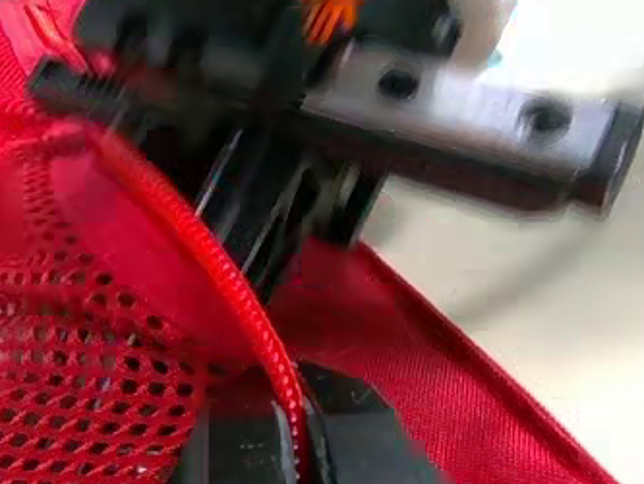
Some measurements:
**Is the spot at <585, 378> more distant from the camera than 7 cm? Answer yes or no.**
Yes.

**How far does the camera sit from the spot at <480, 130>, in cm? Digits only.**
11.0

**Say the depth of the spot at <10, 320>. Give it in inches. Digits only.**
5.0

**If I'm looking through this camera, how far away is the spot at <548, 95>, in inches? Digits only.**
4.4

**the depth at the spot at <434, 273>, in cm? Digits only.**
19.0

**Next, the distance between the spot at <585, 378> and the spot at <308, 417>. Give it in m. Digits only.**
0.106

